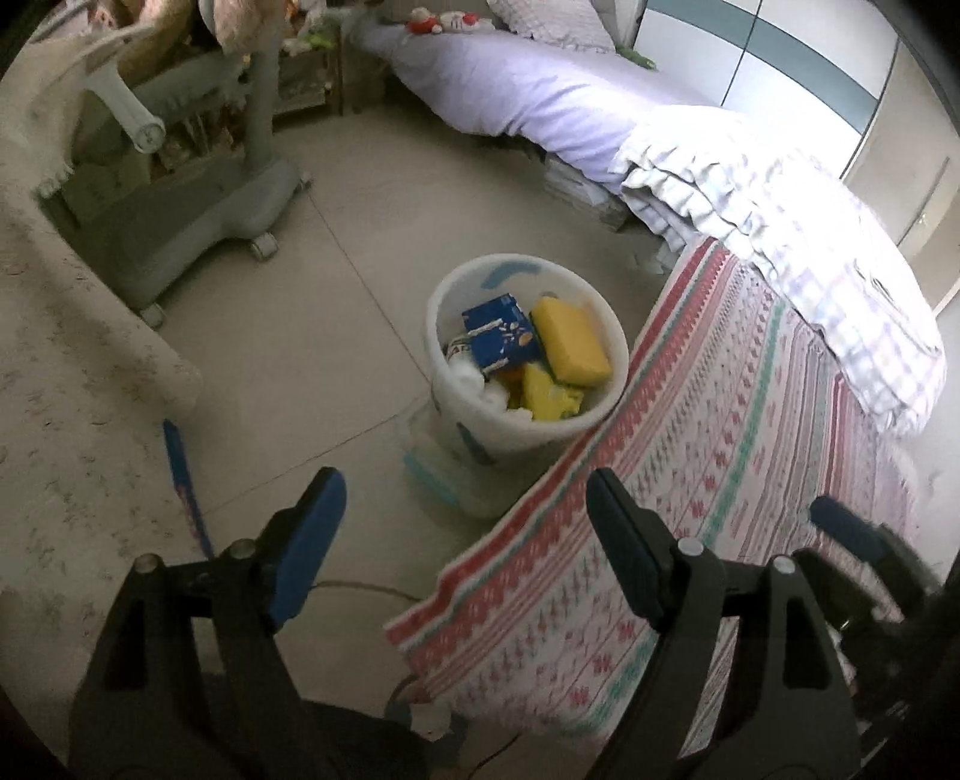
Measured across, the blue carton comes to 6 cm.
The range from the camera to the blue carton is 34 cm.
